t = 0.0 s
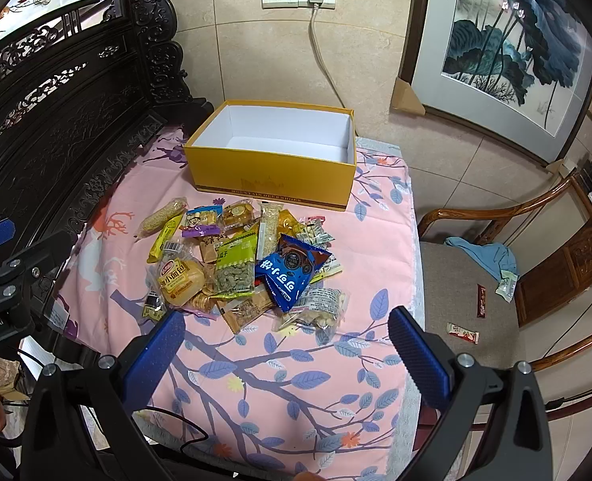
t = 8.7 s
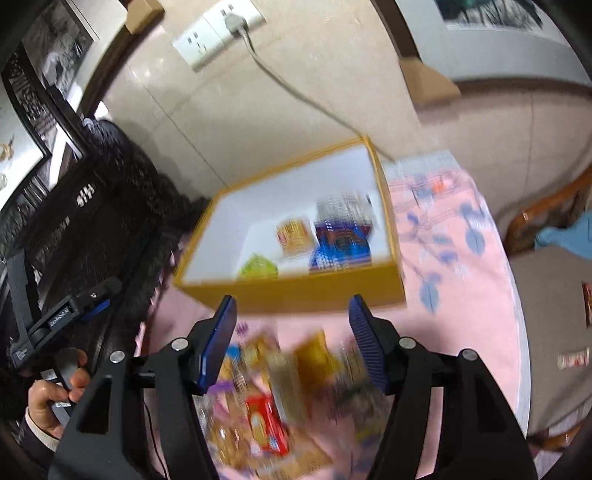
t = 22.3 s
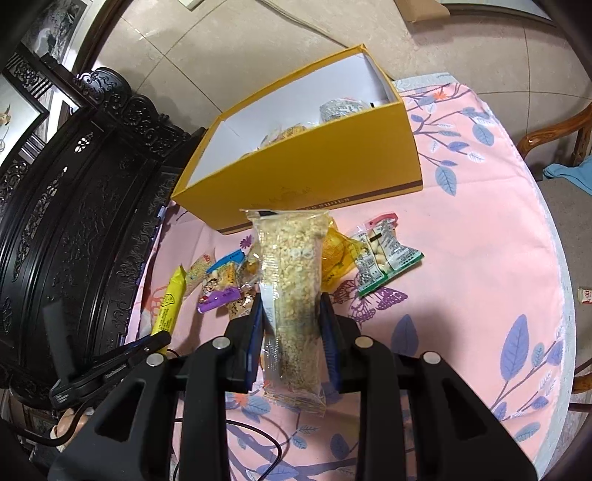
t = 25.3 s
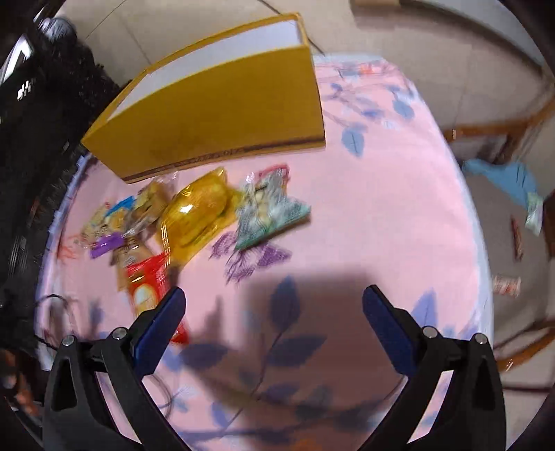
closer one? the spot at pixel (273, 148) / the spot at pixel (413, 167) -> spot at pixel (413, 167)
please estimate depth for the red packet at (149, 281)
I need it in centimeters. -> 16.5
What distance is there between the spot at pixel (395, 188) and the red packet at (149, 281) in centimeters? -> 24.4
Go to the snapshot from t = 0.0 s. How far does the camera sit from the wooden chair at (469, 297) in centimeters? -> 63.0
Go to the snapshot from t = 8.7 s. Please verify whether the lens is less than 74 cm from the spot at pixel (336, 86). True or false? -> true
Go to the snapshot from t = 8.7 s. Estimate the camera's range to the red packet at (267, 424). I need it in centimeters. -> 20.5
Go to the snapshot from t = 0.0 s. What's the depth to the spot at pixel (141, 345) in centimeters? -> 7.3
